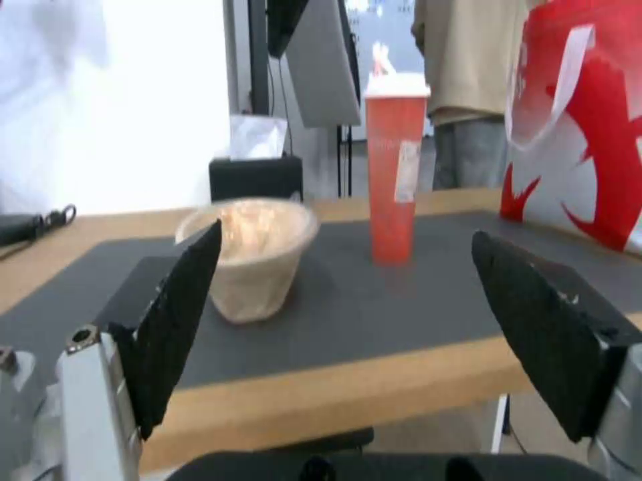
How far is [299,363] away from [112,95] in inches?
29.54

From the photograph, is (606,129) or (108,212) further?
(108,212)

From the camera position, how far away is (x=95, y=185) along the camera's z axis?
78.0 cm

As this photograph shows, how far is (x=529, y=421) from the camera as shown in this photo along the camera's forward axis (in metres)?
1.231

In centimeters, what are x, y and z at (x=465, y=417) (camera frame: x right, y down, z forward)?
(57.8, 52.8, 129.2)

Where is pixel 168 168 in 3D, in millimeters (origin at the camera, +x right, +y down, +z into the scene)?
(-379, -135, 804)

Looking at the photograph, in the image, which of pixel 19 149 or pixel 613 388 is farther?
pixel 19 149

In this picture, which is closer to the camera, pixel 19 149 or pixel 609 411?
pixel 609 411

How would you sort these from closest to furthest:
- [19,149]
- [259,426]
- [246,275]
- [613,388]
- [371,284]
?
1. [613,388]
2. [259,426]
3. [246,275]
4. [371,284]
5. [19,149]

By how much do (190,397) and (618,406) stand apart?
24.7cm

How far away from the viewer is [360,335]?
1.016ft

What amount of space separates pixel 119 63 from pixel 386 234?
70.4 cm

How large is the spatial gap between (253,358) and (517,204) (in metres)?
0.557

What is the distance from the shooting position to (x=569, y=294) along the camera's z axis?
0.083 meters

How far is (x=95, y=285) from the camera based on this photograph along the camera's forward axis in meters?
0.418

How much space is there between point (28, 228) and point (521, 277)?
79.2 centimetres

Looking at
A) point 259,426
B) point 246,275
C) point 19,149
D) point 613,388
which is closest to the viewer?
point 613,388

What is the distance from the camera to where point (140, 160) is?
2.589 feet

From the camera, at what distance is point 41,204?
76.6 centimetres

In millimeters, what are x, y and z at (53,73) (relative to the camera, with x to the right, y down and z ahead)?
(-606, -285, 727)

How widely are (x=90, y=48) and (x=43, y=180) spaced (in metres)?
0.258

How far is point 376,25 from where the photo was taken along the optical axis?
8.788 feet

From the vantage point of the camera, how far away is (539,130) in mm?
516
